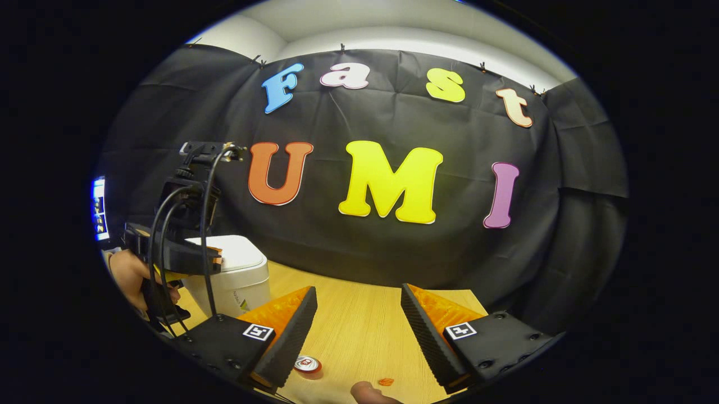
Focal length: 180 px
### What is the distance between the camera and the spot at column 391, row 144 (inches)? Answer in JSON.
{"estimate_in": 25.3}

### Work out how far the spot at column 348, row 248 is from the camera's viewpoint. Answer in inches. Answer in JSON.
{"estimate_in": 26.8}

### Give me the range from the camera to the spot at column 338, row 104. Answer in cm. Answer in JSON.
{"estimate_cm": 65.7}

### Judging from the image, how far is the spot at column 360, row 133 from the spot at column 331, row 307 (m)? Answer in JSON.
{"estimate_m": 0.733}

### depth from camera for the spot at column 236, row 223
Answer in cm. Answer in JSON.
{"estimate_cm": 72.6}

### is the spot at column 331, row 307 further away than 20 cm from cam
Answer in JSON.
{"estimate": true}

